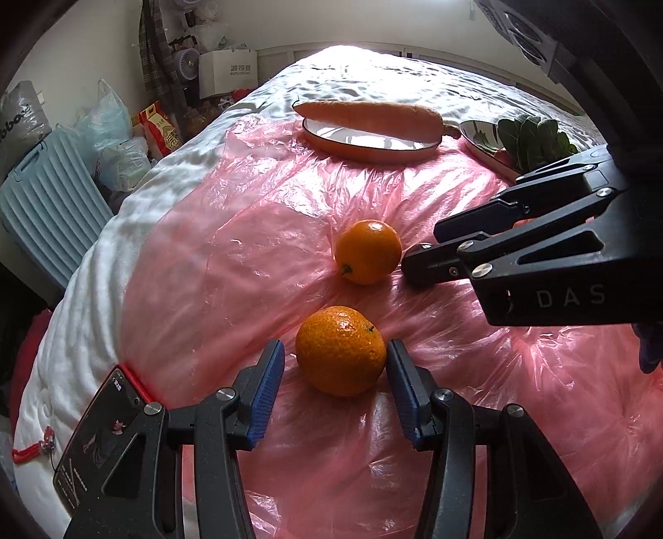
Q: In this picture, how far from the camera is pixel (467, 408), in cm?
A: 6.4 cm
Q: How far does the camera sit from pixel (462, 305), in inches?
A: 5.5 in
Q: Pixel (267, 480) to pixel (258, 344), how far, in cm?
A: 7.0 cm
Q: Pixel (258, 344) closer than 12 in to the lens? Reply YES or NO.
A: YES
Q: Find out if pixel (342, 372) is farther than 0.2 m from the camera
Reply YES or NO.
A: NO
